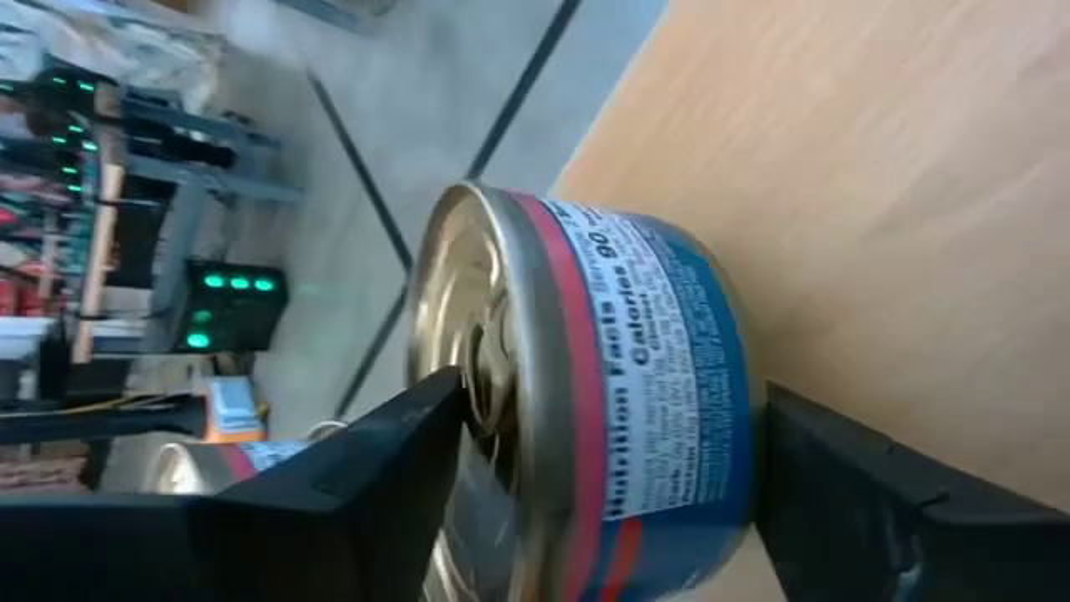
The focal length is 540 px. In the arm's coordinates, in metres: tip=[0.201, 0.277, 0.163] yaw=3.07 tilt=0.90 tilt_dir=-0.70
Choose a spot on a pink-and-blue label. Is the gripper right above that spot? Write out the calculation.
Pink-and-blue label: at (619, 385)
Going straight down, the gripper lands at: (589, 400)
Offset right in the picture ~ 0.023 m
Offset up in the picture ~ 0.004 m
Picture right, in the arm's axes = (cos(yaw), sin(yaw)) = (cos(3.07), sin(3.07)) = (-0.997, 0.072)
Picture up, in the arm's axes = (-sin(yaw), cos(yaw)) = (-0.072, -0.997)
Move = offset right * picture right + offset up * picture up = 0.023 * (-0.997, 0.072) + 0.004 * (-0.072, -0.997) = (-0.023, -0.002) m
Target = tip + move = (0.201, 0.277) + (-0.023, -0.002) = (0.178, 0.275) m
Distance to move = sqrt((-0.023)**2 + (-0.002)**2) = 0.023 m
Lined up (within 0.02 m)? 0.023 >= 0.02, so no
